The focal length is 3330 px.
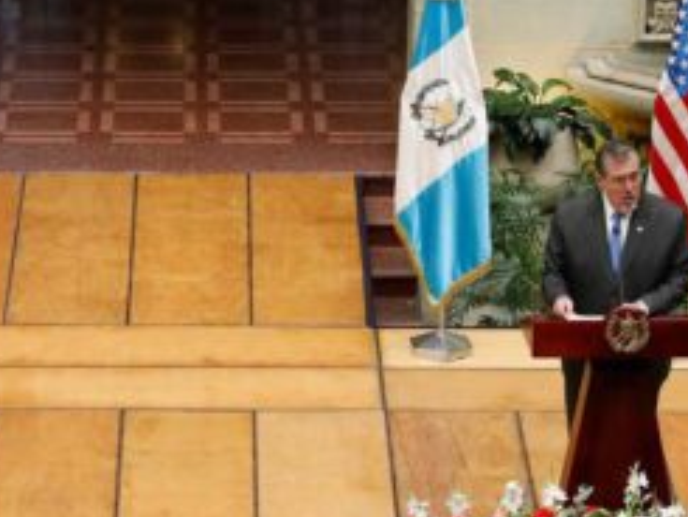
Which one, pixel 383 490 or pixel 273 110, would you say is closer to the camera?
pixel 383 490

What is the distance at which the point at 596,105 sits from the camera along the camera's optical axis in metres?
17.7

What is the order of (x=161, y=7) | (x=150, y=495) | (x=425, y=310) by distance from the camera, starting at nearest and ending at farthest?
(x=150, y=495)
(x=425, y=310)
(x=161, y=7)

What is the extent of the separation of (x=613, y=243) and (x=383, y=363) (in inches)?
104

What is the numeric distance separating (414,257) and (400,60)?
4988 millimetres

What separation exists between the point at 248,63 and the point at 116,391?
5695 mm

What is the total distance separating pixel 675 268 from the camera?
13.5 m

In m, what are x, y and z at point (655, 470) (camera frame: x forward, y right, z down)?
(13.21, 1.22, 0.83)

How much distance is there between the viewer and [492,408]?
1531 centimetres

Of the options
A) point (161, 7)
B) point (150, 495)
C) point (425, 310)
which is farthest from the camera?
point (161, 7)

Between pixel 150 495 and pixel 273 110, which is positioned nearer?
pixel 150 495

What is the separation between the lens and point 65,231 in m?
17.5

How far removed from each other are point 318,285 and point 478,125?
1507 millimetres

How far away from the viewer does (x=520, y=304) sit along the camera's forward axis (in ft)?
55.5

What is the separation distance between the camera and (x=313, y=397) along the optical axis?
1546cm

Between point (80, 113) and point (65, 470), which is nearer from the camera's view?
point (65, 470)

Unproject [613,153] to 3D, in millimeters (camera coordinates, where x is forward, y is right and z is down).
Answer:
(13228, 1060, -415)

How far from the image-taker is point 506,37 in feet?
57.9

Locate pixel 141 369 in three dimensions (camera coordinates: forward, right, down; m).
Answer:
(15.77, -0.96, 0.53)

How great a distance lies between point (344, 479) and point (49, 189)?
13.3 ft

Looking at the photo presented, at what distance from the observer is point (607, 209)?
44.2ft

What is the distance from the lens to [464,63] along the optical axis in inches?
621

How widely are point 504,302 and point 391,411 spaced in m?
1.79
